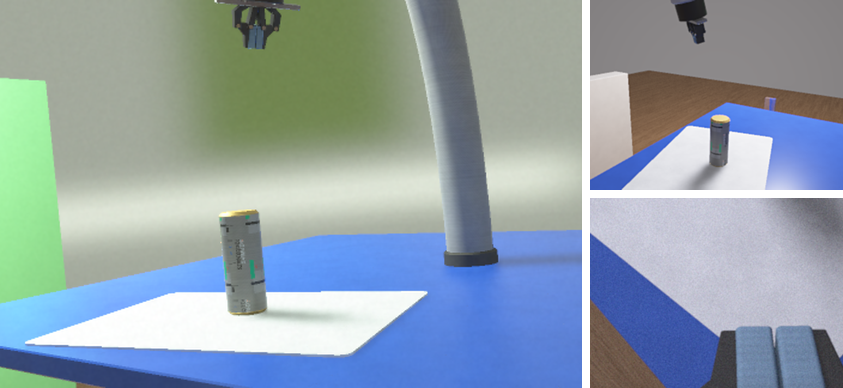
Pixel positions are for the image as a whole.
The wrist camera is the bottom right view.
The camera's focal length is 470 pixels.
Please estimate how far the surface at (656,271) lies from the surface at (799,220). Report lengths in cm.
14.5
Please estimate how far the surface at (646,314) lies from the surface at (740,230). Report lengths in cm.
12.8
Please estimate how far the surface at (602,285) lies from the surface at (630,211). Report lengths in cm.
8.2
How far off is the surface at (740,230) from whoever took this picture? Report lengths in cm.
44.0
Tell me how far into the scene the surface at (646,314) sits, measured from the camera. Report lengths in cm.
48.1
